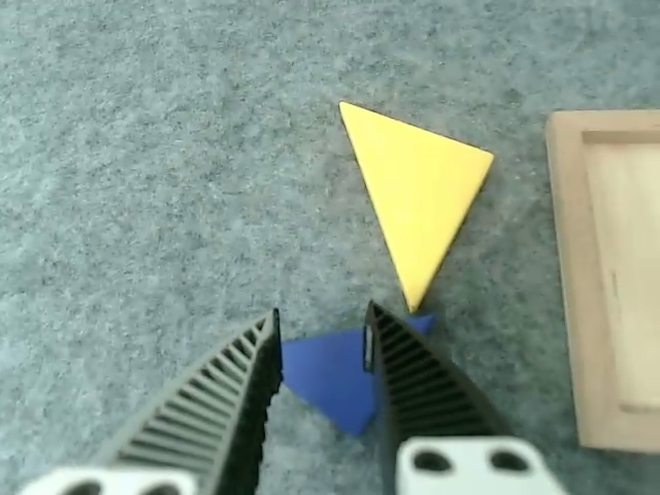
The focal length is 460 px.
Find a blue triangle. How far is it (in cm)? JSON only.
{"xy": [324, 373], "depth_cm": 14.3}
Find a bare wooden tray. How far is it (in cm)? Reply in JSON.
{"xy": [603, 154], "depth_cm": 16.4}
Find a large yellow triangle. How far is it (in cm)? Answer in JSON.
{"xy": [425, 175], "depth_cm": 16.5}
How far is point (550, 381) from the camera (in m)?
0.144
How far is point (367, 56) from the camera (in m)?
0.192
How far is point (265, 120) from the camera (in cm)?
19.0
